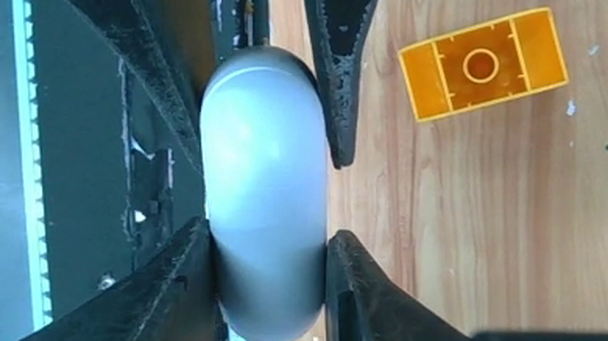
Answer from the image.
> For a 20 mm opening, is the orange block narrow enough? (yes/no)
No.
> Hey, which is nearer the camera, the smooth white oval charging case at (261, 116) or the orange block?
smooth white oval charging case
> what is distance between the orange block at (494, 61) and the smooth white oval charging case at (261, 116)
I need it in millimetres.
165
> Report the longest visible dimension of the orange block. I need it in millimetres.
62
